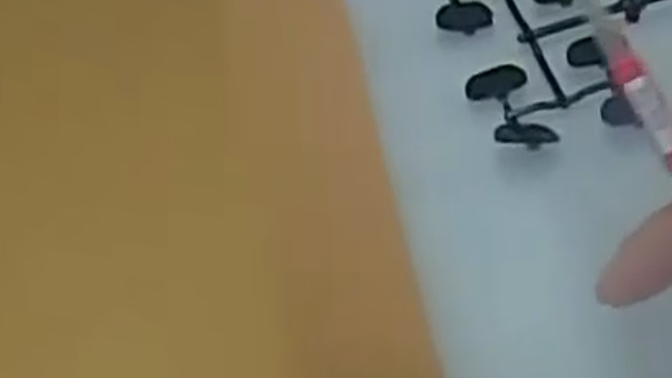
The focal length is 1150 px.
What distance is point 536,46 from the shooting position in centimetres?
36.7

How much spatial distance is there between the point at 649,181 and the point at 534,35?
0.217 feet

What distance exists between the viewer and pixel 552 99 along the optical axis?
1.151ft

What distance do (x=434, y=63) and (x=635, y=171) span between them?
0.246ft

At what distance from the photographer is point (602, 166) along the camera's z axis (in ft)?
1.110

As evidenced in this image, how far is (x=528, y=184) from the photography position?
33.9cm

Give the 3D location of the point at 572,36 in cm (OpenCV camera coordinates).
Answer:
(7.7, -4.9, 36.7)

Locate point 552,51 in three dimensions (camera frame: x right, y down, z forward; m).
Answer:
(0.070, -0.044, 0.366)

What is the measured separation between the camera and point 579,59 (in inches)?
14.19

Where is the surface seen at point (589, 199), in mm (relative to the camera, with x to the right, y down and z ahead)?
(75, 3, 338)

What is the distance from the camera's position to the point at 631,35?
0.366 meters

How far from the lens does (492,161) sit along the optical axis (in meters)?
0.341

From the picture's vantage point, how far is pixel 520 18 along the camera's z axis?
1.230ft

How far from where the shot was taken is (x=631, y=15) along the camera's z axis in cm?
36.9
